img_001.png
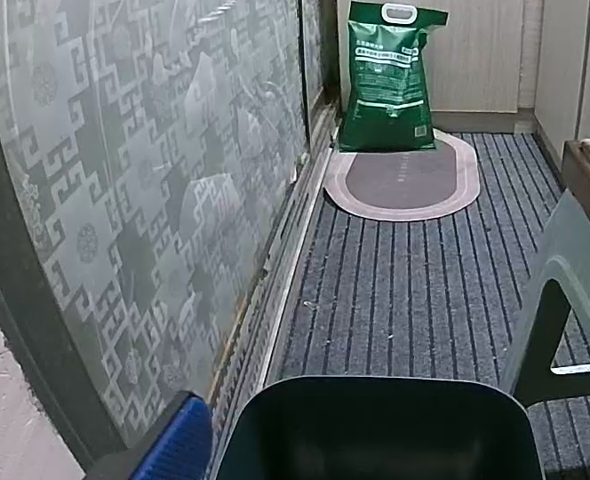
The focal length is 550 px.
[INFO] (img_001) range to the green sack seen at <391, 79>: 1413 mm
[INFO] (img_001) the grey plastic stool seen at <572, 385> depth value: 540 mm
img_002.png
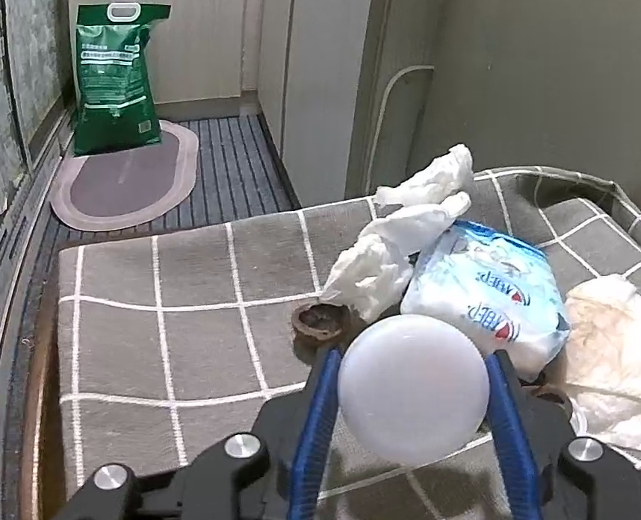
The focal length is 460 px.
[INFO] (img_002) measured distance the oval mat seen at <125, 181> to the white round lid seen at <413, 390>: 1114 mm
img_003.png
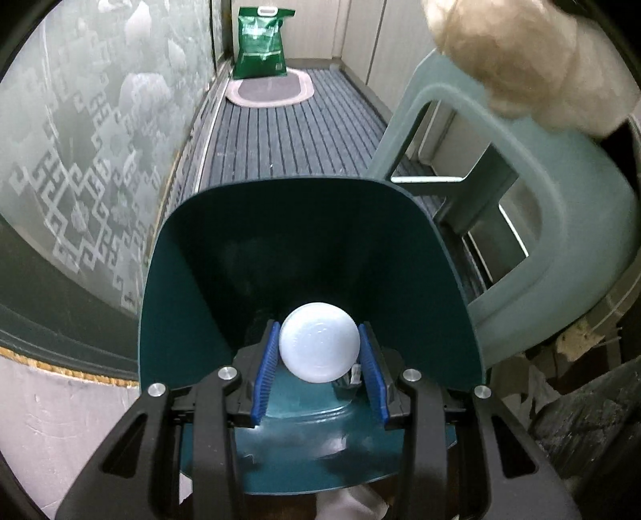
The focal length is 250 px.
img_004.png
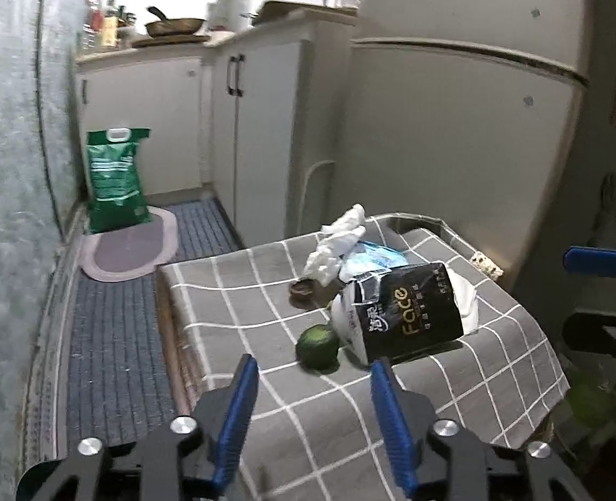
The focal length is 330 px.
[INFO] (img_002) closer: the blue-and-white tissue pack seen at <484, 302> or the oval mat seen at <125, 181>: the blue-and-white tissue pack
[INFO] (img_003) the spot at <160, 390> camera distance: 62 mm
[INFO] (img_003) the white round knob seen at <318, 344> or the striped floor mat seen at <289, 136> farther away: the striped floor mat
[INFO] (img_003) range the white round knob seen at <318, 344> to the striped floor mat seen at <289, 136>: 717 mm
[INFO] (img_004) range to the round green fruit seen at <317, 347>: 192 mm
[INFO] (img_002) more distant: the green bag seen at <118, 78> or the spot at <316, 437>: the green bag seen at <118, 78>
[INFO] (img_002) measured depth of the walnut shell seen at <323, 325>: 163 mm
